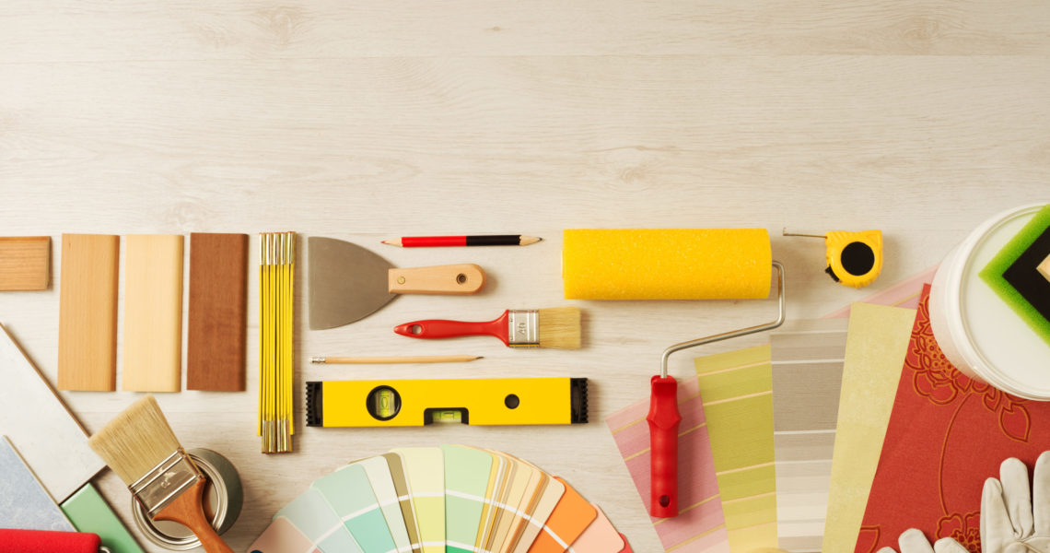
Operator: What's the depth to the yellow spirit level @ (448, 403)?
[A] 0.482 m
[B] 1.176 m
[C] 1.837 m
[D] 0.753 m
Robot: D
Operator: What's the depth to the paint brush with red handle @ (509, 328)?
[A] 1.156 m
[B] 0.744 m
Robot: B
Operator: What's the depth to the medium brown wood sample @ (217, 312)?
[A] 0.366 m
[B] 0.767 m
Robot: B
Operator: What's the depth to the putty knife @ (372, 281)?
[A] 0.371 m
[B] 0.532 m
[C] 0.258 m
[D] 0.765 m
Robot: D
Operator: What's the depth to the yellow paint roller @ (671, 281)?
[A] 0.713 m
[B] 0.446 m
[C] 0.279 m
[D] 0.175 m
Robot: A
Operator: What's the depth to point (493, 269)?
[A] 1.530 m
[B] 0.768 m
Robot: B
